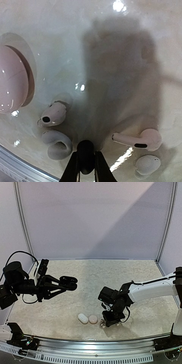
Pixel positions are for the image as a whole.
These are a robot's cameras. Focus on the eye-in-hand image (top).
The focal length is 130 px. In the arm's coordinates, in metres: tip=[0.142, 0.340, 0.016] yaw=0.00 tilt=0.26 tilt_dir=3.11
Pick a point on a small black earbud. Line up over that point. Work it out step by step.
Small black earbud: pixel (85, 153)
Where the gripper would land: (87, 157)
Gap right in the image: about 0.001 m
Gap up in the image: about 0.009 m
Image right, in the arm's axes = (cos(yaw), sin(yaw)) = (cos(0.00), sin(0.00)) = (1.000, 0.000)
Image up, in the arm's axes = (-sin(yaw), cos(yaw)) = (0.000, 1.000)
Move = gap right * image right + gap up * image up = 0.001 * (1.000, 0.000) + 0.009 * (0.000, 1.000) = (0.001, 0.009) m
Goal = tip + move = (0.142, 0.340) + (0.001, 0.009) = (0.143, 0.349) m
Distance to move = sqrt(0.001^2 + 0.009^2) = 0.009 m
Already lined up (within 0.02 m)? 0.009 < 0.02, so yes
